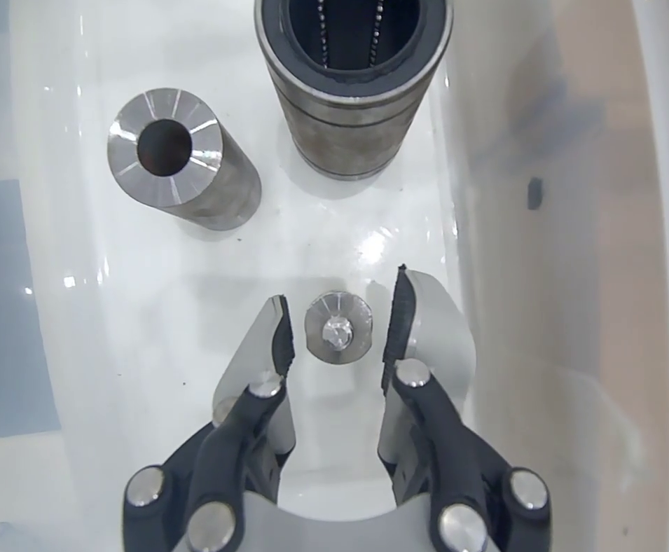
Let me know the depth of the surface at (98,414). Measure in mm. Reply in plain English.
The camera is separated from the surface at (98,414) by 160 mm.
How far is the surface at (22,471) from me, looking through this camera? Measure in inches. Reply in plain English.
The camera is separated from the surface at (22,471) by 6.4 in.
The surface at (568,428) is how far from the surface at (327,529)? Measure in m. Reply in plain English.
Measured point to point, the surface at (327,529) and the surface at (568,428) are 0.084 m apart.
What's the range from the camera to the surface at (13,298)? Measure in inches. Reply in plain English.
The estimated depth of the surface at (13,298) from the camera is 6.3 in.
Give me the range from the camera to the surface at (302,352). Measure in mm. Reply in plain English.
In this image, the depth of the surface at (302,352) is roughly 158 mm.
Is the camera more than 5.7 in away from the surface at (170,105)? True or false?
false
